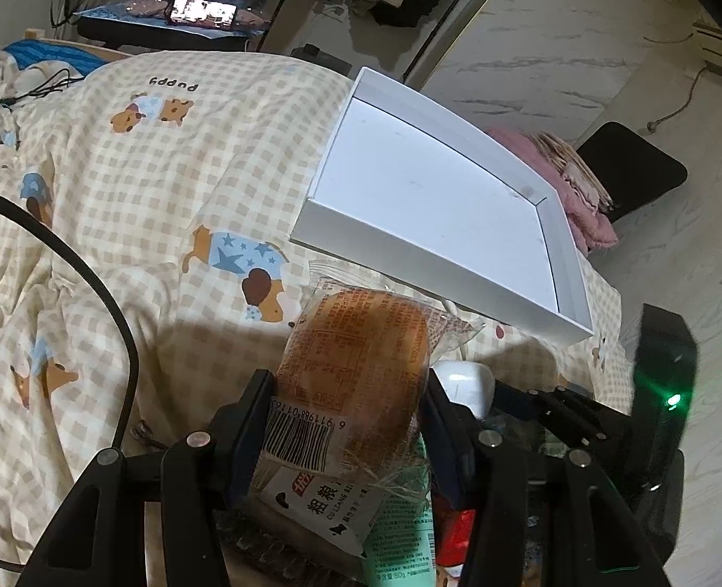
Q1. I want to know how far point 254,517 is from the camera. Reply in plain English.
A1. Around 11.3 centimeters.

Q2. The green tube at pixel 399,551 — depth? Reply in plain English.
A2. The depth is 11.2 centimeters.

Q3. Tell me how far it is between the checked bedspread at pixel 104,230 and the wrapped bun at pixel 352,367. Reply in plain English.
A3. It's about 19.9 centimeters.

